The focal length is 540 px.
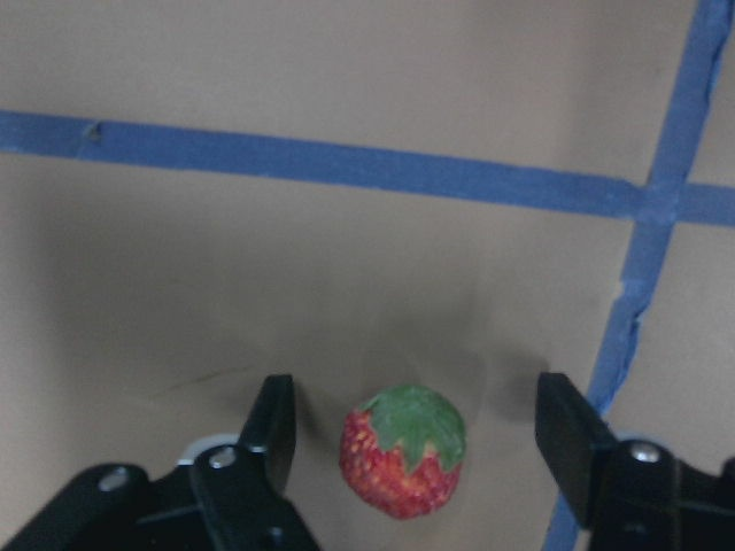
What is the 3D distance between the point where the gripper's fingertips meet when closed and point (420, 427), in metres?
0.034

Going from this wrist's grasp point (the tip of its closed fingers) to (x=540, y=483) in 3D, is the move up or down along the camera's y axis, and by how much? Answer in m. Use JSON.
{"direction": "down", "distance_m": 0.024}

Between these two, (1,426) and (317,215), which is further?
(1,426)

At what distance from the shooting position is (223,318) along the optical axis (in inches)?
5.59

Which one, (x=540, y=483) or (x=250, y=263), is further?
(x=540, y=483)

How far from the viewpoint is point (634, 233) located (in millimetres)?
133

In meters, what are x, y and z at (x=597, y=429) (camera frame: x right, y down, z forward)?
(0.048, 0.034, 0.117)

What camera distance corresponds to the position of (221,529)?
7.8cm

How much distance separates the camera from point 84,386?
14.9cm

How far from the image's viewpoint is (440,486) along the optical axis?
0.125 metres

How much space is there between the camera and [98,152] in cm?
12.8

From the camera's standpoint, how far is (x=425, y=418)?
0.127m

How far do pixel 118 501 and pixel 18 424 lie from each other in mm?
84

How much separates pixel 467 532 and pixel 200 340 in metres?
0.099

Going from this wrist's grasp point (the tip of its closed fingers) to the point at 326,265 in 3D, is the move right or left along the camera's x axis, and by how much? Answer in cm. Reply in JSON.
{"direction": "left", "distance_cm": 2.4}

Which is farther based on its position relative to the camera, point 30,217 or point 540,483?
point 540,483

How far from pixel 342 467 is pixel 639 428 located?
8.5 centimetres

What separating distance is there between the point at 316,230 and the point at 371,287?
20 mm

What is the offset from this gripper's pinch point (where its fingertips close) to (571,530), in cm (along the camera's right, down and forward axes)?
(4.8, 4.0, 0.5)

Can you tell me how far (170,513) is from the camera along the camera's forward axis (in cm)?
9.8

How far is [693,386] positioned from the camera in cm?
14.8

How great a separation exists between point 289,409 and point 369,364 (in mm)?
24

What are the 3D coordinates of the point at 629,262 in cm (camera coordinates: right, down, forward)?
(6.4, -0.3, 13.6)

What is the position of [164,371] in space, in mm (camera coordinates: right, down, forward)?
(-58, 27, 147)

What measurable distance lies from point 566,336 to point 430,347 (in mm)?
36
